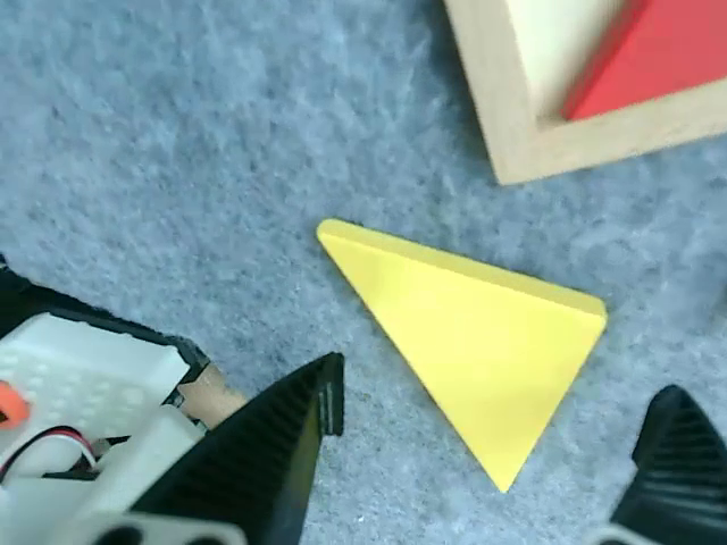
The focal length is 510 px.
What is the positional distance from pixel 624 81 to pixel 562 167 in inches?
0.72

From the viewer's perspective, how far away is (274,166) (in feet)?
0.405

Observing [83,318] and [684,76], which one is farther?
[83,318]

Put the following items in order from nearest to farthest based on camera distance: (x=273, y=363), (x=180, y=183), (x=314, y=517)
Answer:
1. (x=180, y=183)
2. (x=273, y=363)
3. (x=314, y=517)

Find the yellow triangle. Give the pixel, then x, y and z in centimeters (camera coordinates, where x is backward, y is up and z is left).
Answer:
(477, 319), at (-12.6, -1.2, -2.5)

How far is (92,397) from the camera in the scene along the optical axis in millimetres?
160

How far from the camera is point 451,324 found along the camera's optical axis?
0.128 metres

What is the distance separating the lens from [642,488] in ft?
0.275

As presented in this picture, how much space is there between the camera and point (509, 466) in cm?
14.9

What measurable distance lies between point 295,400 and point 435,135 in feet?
0.208

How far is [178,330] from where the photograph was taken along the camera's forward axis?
6.28 inches

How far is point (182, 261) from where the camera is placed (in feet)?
0.476

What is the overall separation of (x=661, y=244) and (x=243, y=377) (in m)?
0.124

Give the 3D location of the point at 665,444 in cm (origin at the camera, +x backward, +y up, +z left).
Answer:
(-9.1, -3.1, -5.1)

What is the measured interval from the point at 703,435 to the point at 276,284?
0.104 metres

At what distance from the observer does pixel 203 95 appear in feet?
0.387

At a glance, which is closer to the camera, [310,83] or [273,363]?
[310,83]

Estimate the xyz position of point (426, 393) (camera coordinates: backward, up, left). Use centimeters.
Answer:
(-15.0, -3.5, -1.4)
